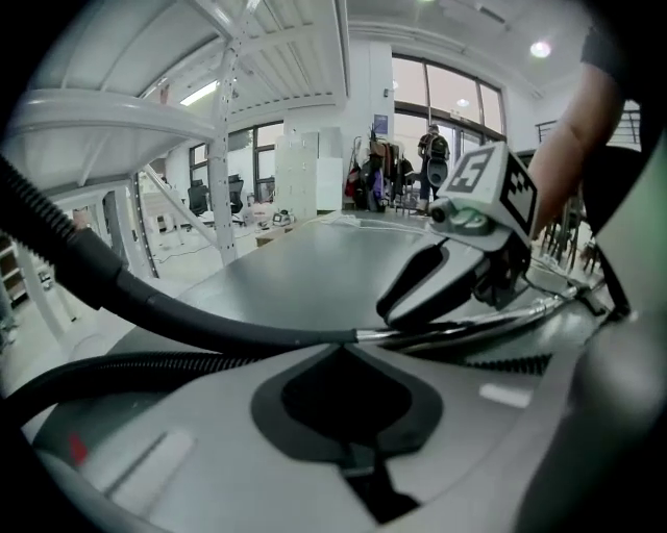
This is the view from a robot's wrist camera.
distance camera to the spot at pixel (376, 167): 267.7 cm
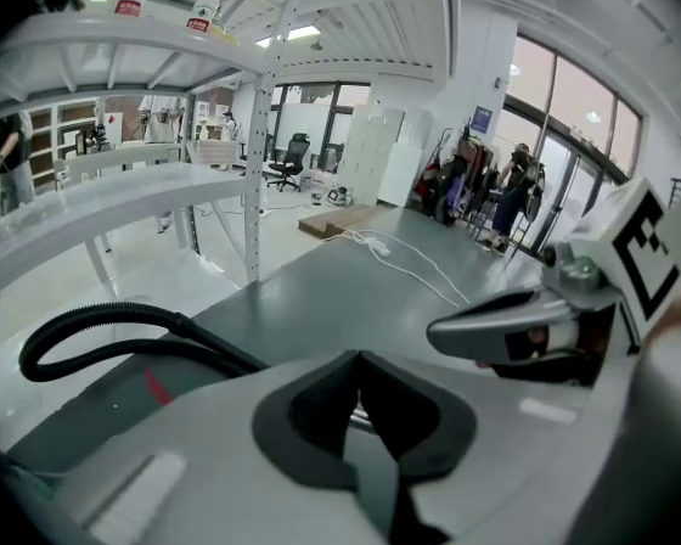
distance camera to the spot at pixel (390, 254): 115.8 cm
